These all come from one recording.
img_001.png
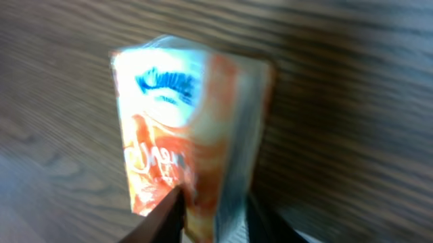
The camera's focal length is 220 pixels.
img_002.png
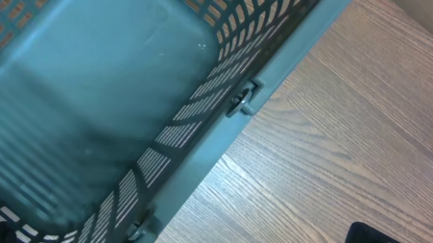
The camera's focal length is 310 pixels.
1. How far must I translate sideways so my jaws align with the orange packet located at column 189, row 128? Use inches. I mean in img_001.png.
0.3in left
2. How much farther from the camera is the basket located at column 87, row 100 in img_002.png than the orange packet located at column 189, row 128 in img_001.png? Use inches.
14.7in
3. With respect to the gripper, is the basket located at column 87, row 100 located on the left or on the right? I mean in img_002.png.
left
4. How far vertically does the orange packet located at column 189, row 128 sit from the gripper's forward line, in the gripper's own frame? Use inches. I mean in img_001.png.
1.6in up
